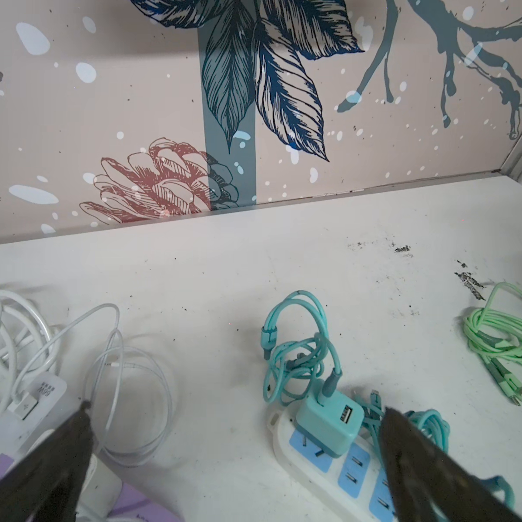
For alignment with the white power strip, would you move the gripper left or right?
Going by the photo, right.
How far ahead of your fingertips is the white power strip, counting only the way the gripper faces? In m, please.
Approx. 0.063 m.
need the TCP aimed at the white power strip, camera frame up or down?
Down, toward the white power strip.
